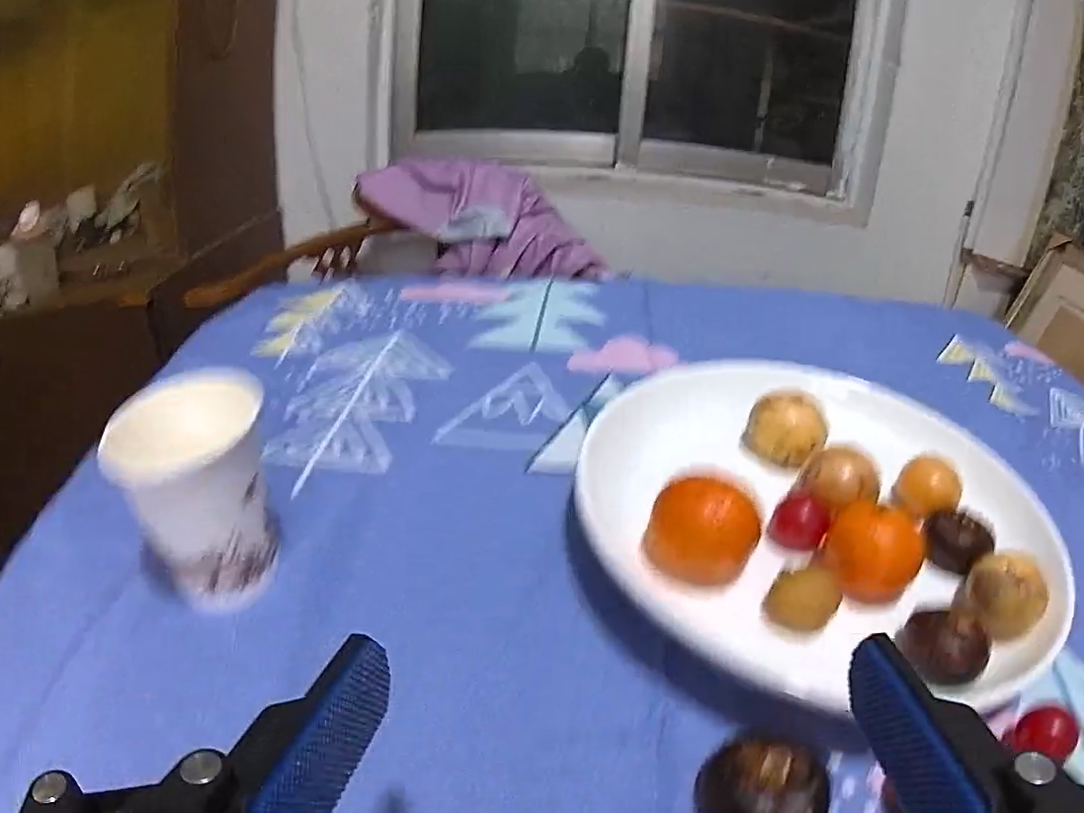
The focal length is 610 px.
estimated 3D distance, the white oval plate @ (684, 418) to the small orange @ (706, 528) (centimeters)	12.0
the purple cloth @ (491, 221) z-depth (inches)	37.9
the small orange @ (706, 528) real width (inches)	1.8
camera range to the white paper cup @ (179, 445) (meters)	0.217
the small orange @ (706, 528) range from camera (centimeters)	23.8
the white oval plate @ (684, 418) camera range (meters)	0.345
